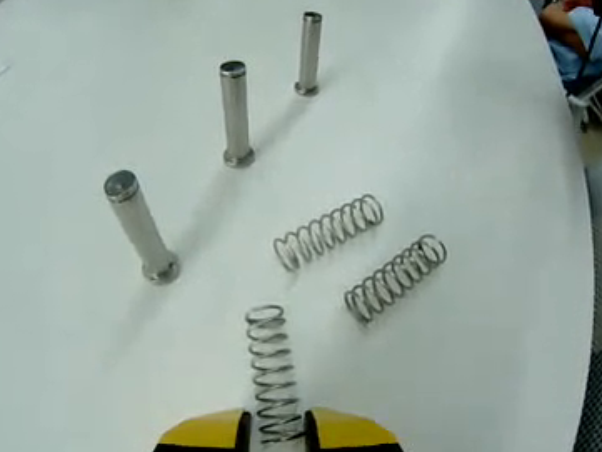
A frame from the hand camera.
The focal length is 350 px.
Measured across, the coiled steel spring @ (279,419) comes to 16 millimeters.
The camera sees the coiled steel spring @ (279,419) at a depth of 123 millimeters.
